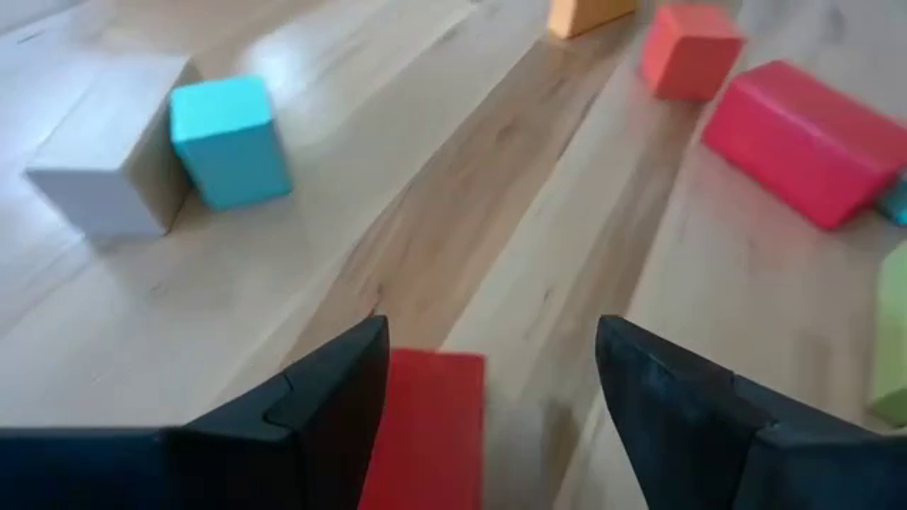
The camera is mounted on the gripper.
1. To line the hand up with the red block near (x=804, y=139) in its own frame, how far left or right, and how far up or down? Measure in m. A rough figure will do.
Right: 0.11 m, up: 0.04 m
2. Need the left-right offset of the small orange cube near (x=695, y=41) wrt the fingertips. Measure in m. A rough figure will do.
Right: 0.09 m
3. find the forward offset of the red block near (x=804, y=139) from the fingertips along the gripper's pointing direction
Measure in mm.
68 mm
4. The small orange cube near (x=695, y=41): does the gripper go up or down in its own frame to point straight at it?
Up
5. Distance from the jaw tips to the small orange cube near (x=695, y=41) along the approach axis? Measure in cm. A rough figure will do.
12 cm
